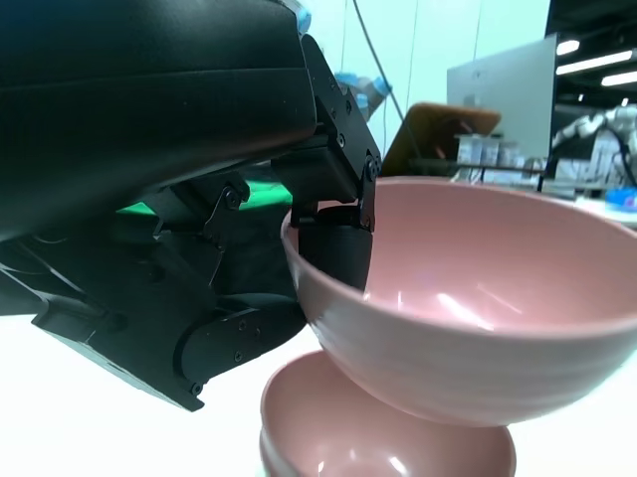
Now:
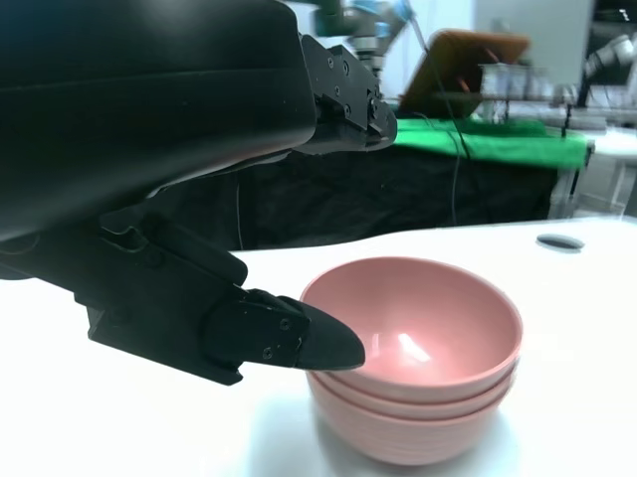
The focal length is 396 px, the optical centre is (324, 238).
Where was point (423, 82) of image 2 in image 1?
[401, 151]
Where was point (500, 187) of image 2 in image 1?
hidden
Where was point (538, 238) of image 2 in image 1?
hidden
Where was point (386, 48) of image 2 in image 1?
[368, 118]
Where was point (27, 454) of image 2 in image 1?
out of view
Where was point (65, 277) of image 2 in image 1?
on the gripper
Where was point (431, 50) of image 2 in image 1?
[408, 120]
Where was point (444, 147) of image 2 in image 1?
hidden
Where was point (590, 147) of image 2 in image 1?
hidden
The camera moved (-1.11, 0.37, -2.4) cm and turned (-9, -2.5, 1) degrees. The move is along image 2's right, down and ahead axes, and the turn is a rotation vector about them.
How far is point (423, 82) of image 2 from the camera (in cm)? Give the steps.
In image 1: (401, 151)
Lens distortion: small
With the camera's turn undone = (401, 151) rotated by (9, 2.5, -1) degrees = (421, 80)
Parallax in x = 421 − 423 = -2 px, too small to triangulate
Depth ≈ 104.8 cm
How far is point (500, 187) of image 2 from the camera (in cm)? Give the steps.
In image 1: hidden, so can't triangulate
Depth ≈ 87.7 cm
